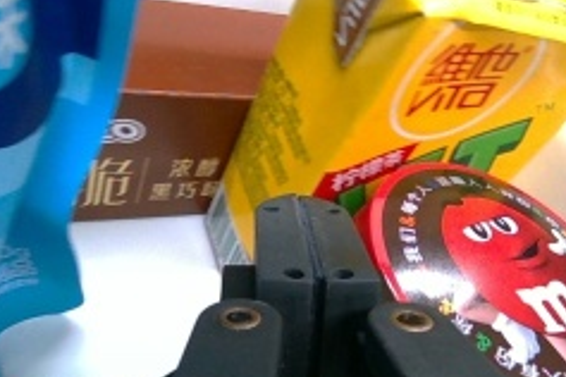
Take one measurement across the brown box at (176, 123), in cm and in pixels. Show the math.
Real size: about 7.4 cm
Edges: (147, 216), (214, 7)
Size in pixels = sqrt((214 - 147)^2 + (216 - 7)^2) = 219 px
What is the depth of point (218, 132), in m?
0.155
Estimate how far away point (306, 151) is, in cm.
12.2
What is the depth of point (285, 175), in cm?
13.2
